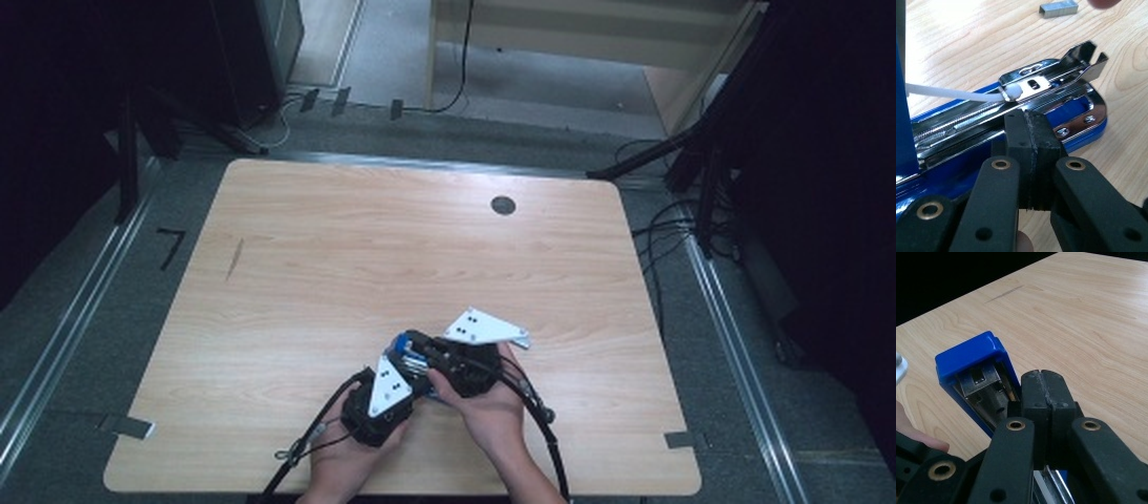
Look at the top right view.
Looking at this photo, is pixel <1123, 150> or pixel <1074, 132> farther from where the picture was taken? pixel <1123, 150>
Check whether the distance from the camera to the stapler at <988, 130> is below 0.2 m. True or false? true
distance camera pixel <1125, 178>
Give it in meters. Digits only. 0.131
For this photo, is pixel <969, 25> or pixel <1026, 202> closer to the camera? pixel <1026, 202>
